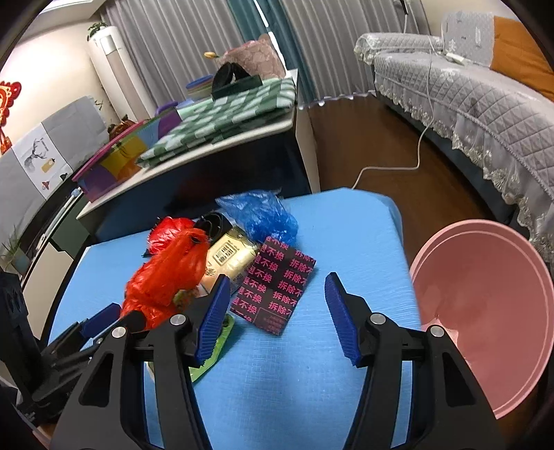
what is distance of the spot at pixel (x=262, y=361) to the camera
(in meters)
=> roughly 0.151 meters
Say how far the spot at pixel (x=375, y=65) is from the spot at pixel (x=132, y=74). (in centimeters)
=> roughly 204.1 centimeters
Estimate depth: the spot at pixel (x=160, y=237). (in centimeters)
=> roughly 26.3 centimeters
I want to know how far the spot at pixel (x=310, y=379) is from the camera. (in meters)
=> roughly 0.130 meters
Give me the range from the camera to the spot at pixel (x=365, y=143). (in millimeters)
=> roughly 930 millimeters
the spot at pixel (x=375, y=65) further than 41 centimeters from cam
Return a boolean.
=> true
